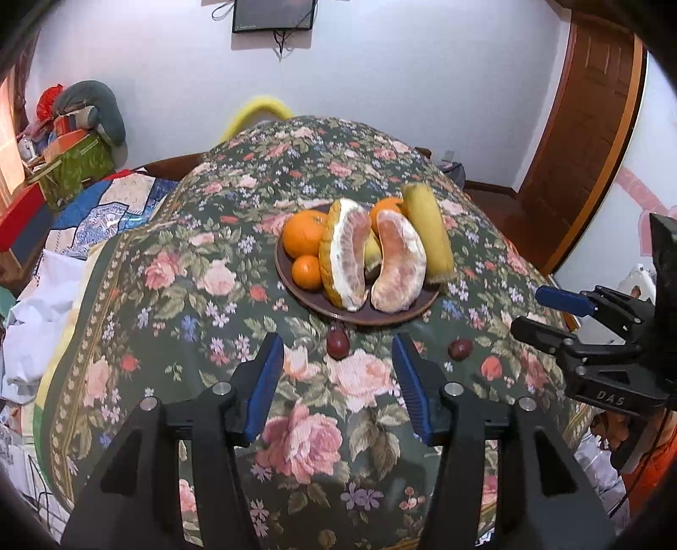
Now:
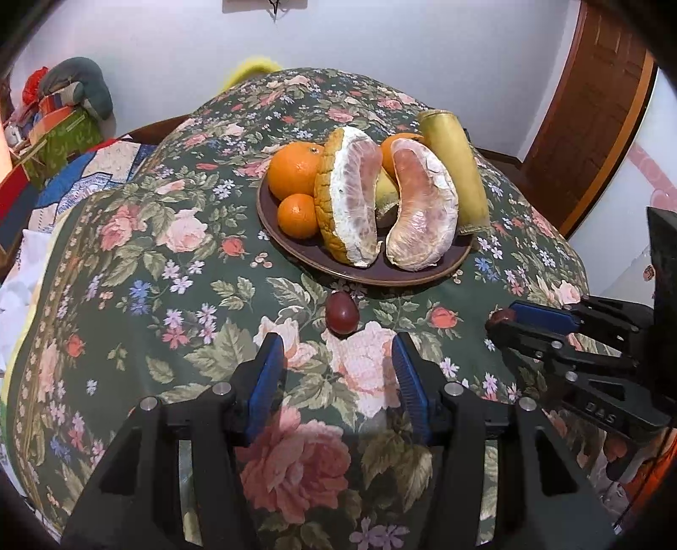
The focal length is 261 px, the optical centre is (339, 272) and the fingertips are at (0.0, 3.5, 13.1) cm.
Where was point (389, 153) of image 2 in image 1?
[375, 222]
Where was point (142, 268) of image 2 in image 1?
[189, 307]
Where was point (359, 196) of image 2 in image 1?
[352, 259]
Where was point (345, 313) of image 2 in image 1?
[340, 343]
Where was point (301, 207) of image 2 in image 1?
[309, 266]
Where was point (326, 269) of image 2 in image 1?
[327, 312]
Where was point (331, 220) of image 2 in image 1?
[331, 278]
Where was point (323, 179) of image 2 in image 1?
[325, 247]
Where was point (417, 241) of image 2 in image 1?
[393, 291]
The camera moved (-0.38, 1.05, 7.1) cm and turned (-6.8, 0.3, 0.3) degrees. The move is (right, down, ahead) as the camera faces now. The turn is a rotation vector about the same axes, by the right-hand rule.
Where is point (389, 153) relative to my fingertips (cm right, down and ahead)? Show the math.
Same point in image 1: (375, 222)
Lens distortion: too large to triangulate
Depth ≈ 22.0 cm
Right of the camera ≈ 4.6 cm
Down from the camera ≈ -11.0 cm
From the fingertips = (right, down, depth) - fingertips = (4.6, -11.0, 22.0) - (0.0, 3.5, 13.1) = (4.6, -14.5, 8.9) cm
Between the fingers? no
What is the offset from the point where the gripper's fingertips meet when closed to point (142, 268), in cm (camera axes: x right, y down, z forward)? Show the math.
Same point in image 1: (189, 307)
Lens distortion: too large to triangulate
Depth ≈ 14.5 cm
Right of the camera ≈ -13.8 cm
Down from the camera ≈ -0.3 cm
From the fingertips = (right, down, depth) - fingertips = (-13.8, -0.3, 14.5) - (0.0, 3.5, 13.1) = (-13.8, -3.8, 1.4) cm
Between the fingers? no
